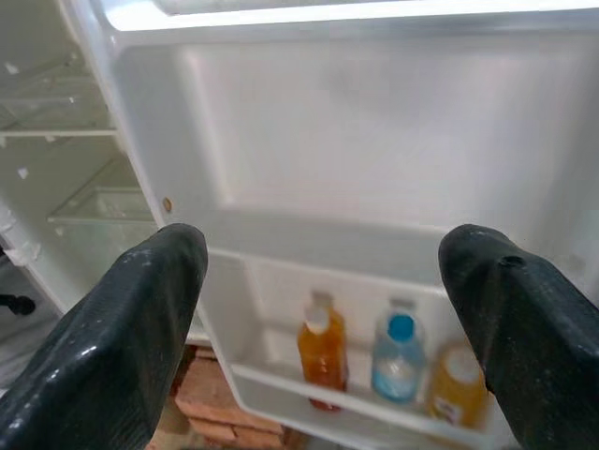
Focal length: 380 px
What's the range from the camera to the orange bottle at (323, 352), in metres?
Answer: ~0.485 metres.
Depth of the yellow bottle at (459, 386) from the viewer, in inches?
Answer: ~16.7 inches.
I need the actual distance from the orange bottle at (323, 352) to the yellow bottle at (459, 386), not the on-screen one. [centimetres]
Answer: ~16.1 centimetres.
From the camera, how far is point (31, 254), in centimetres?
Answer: ~70.9 centimetres.
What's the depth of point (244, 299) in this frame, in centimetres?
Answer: ~52.4 centimetres.
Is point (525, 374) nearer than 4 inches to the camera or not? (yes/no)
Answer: Yes.
